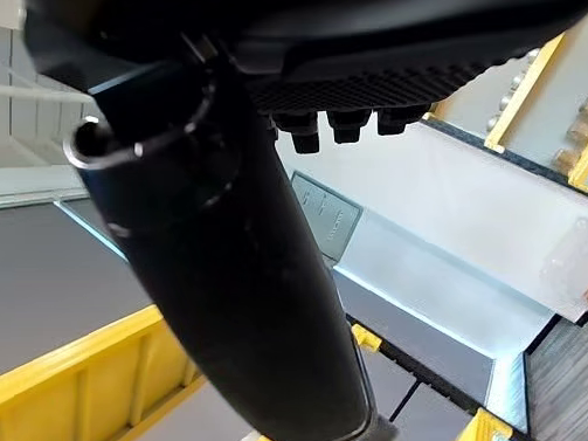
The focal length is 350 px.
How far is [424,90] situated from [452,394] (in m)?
1.05

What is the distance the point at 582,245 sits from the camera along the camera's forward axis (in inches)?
63.33

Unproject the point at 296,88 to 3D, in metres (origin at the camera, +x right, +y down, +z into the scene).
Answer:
(0.001, -0.023, 0.062)

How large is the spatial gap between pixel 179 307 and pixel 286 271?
2.0 cm

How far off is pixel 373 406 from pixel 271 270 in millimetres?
60

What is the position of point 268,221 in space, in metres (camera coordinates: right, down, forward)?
(-0.004, 0.000, 0.061)

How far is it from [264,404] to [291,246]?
0.125 feet

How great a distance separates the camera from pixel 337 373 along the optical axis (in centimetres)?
7.9

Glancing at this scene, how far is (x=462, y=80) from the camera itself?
61mm

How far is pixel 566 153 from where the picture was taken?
5.190 feet

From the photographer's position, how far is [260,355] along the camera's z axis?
0.07 meters

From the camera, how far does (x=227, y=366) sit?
0.07 metres

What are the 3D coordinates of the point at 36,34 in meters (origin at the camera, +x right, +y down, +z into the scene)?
(-0.034, -0.024, 0.049)

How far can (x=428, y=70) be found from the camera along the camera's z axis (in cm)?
5.8

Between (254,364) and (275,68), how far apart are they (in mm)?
54

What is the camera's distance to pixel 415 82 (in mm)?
62

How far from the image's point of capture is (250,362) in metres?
0.07

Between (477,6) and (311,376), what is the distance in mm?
71
